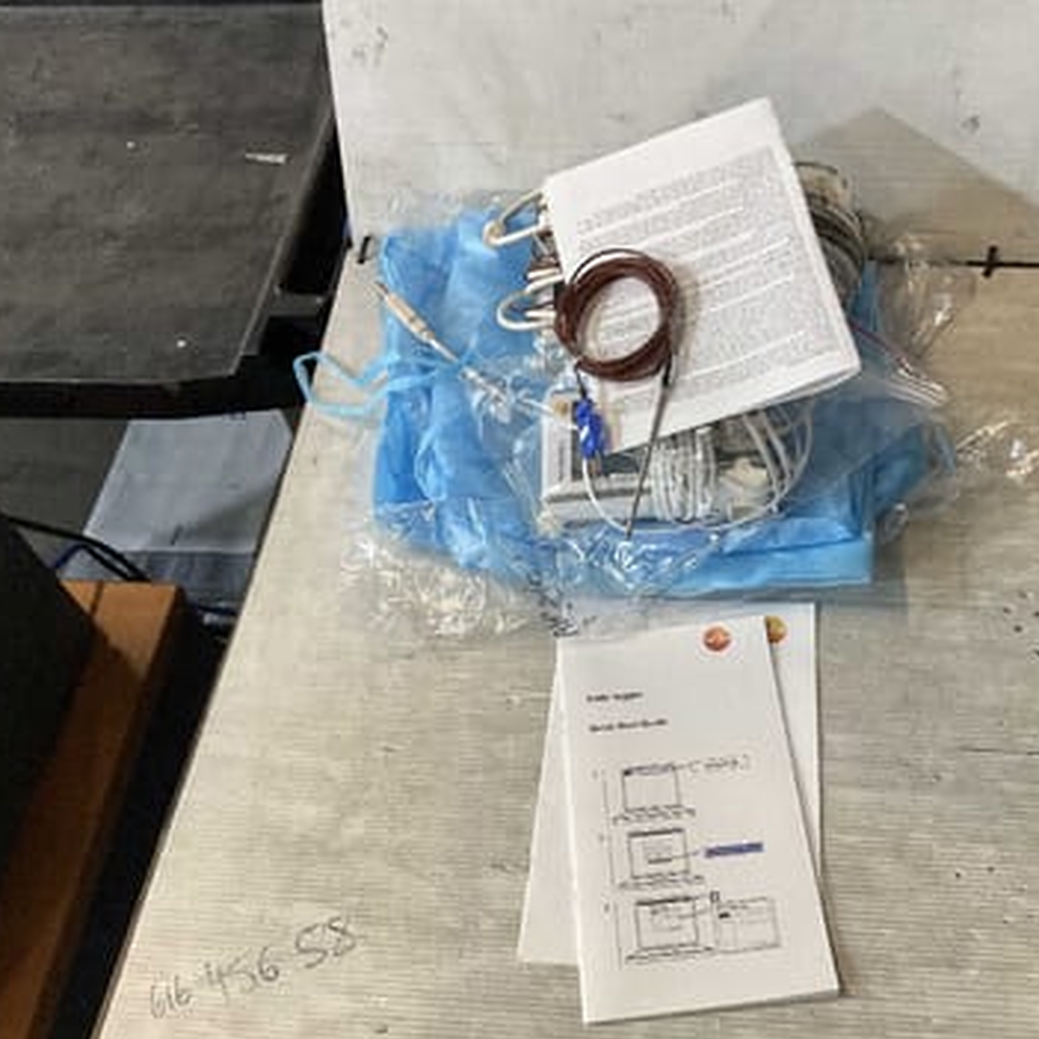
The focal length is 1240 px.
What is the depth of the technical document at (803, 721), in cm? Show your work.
Edge pixels: (812, 604), (520, 961)
Real size ≈ 23.7 cm
Apparent size = √((812 − 520)² + (961 − 604)²) = 461 px
Distance from the camera = focal length × real size / apparent size = 1240 × 23.7 / 461 = 63.7 cm
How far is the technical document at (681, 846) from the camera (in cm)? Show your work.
Edge pixels: (663, 629), (711, 1011)
Real size ≈ 19.4 cm
Apparent size = √((711 − 663)² + (1011 − 629)²) = 385 px
Distance from the camera = focal length × real size / apparent size = 1240 × 19.4 / 385 = 62.5 cm
